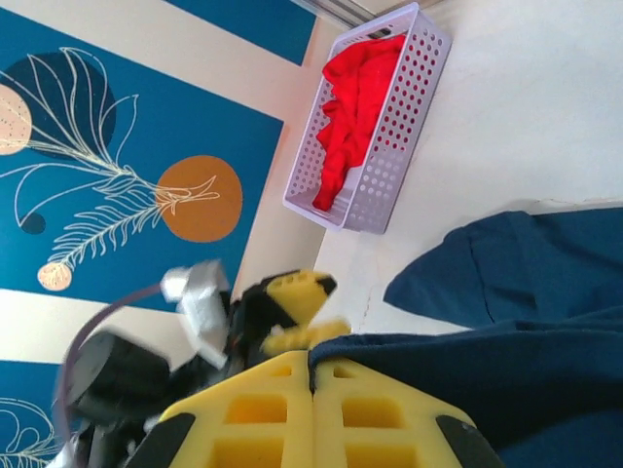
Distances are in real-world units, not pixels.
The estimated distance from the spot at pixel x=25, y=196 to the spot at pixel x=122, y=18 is 12.5 in.
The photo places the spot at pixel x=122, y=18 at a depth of 23.4 in.
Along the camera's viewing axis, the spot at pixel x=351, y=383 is 2.9 in out.
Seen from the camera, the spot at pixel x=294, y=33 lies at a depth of 28.0 in.
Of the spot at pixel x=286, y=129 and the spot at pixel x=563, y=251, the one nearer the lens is the spot at pixel x=563, y=251.
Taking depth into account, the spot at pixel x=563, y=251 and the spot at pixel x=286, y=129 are 21.2 in apart.
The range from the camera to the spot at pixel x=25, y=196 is 23.4 in.
